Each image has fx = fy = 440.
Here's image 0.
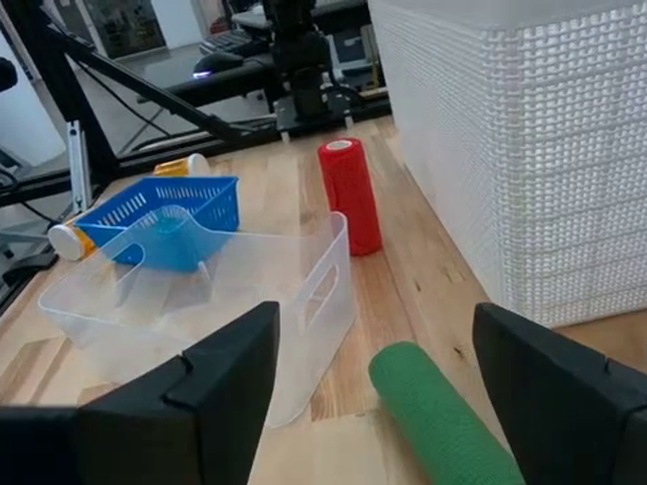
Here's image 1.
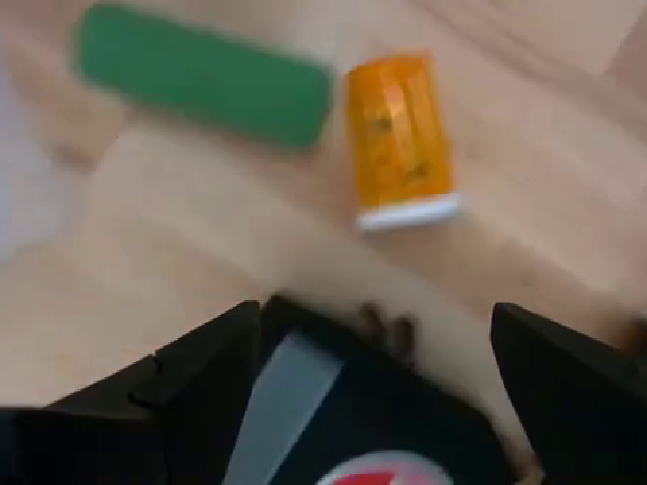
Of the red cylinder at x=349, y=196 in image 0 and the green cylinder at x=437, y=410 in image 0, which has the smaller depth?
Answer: green cylinder
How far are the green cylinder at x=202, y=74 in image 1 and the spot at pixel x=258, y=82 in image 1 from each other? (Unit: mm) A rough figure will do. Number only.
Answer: 23
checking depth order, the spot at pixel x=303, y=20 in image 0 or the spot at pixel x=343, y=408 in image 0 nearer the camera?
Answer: spot at pixel x=343, y=408 in image 0
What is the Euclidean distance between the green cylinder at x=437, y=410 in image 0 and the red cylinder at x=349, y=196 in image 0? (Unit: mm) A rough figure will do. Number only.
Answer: 199
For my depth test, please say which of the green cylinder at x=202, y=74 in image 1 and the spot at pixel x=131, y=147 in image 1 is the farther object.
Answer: spot at pixel x=131, y=147 in image 1
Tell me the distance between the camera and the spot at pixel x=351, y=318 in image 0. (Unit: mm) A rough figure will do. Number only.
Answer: 328
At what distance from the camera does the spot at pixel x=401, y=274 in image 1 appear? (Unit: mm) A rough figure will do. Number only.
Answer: 221
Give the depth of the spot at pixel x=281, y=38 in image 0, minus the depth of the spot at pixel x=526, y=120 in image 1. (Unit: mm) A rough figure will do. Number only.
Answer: 443
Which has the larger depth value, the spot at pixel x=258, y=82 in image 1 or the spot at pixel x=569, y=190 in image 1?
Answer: spot at pixel x=569, y=190 in image 1
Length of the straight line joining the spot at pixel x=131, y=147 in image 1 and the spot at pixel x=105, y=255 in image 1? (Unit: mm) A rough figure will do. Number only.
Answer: 56
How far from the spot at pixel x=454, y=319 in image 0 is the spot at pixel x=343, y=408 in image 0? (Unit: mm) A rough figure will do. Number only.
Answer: 104
